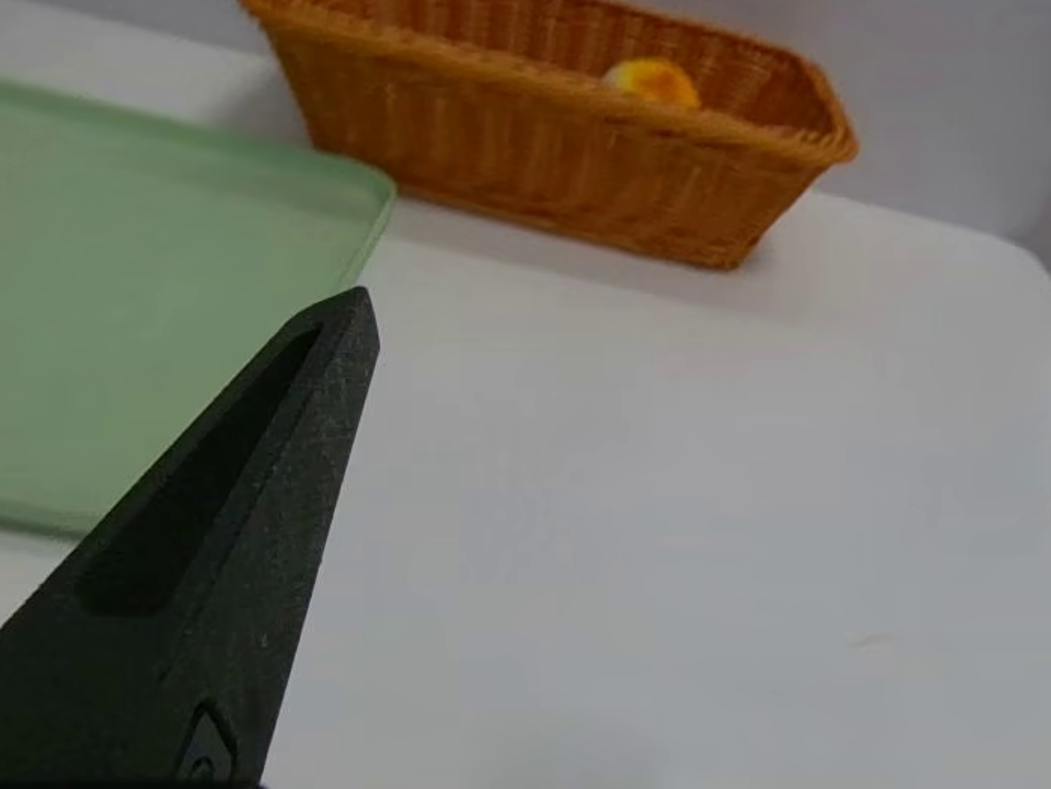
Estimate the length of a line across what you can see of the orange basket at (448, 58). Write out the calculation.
Physical size ≈ 25.3 cm
Edge pixels: (267, 34), (816, 175)
Size in the image = √((816 - 267)² + (175 - 34)²) = 567 px
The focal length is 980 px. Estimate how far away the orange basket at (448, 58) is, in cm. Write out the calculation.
Distance = focal length · physical size / size in the image = 980 · 25.3 / 567 = 43.7 cm
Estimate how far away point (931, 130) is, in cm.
65.1
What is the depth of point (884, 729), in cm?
27.6
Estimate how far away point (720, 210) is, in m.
0.477
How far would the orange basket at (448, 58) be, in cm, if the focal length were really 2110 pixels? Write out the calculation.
Distance = focal length · physical size / size in the image = 2110 · 25.3 / 567 = 94.1 cm
